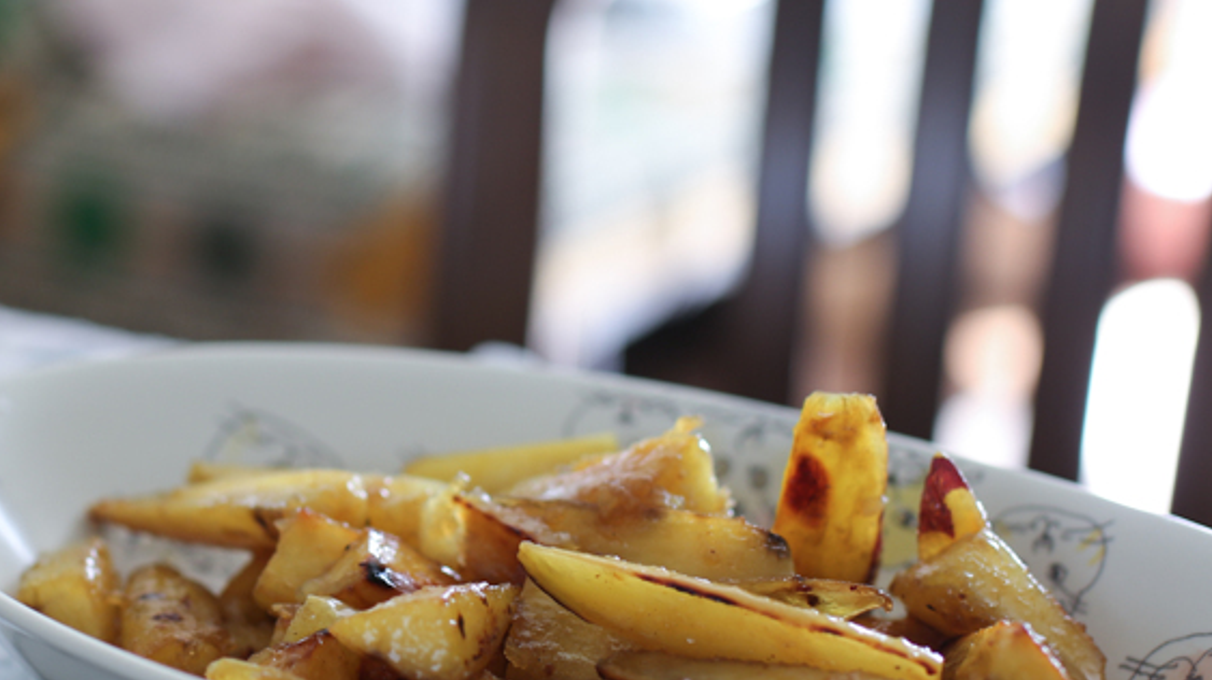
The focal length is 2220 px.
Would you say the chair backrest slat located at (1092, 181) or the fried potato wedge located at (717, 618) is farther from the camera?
The chair backrest slat, by depth.
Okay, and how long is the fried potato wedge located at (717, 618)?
Approximately 7.0 cm.
